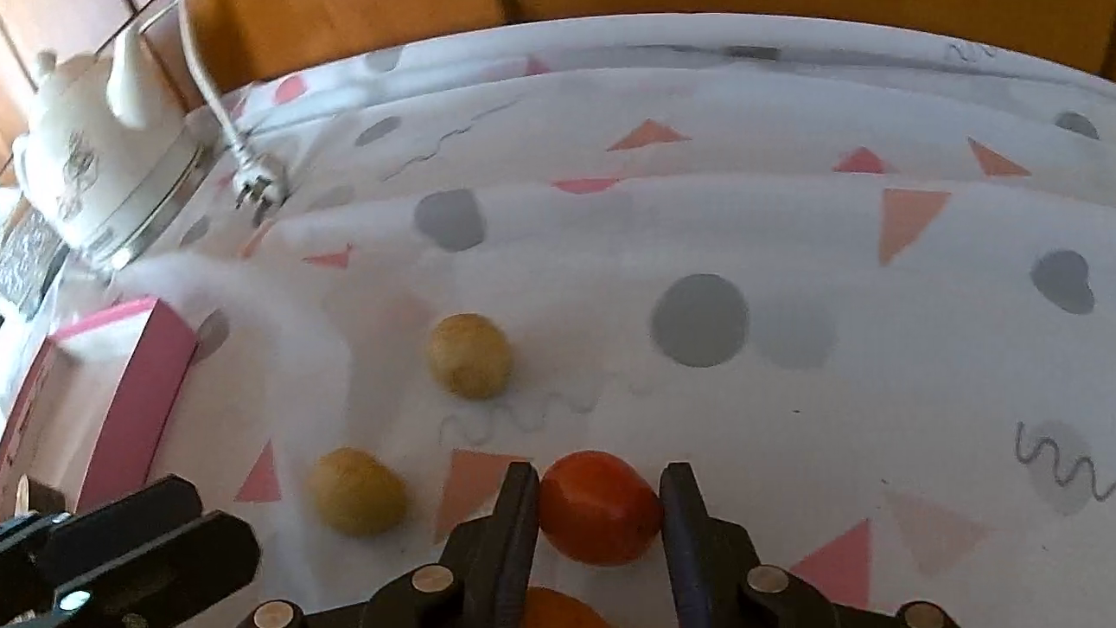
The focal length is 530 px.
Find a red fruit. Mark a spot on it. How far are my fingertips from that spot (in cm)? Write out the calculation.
Where the fingertips would meet: pixel (600, 480), depth ≈ 12.9 cm
Red fruit: pixel (600, 520), depth ≈ 10.8 cm
Forward = object depth − fingertip depth = 10.8 − 12.9 = -2.1 cm
Right of the fingertips ≈ 0.0 cm
Down from the fingertips ≈ 0.3 cm
Distance = √(forward² + right² + down²) = √((-2.1)² + 0.0² + 0.3²) = 2.1 cm
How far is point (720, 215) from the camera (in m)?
0.168
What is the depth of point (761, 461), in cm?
13.6
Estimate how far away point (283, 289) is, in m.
0.197
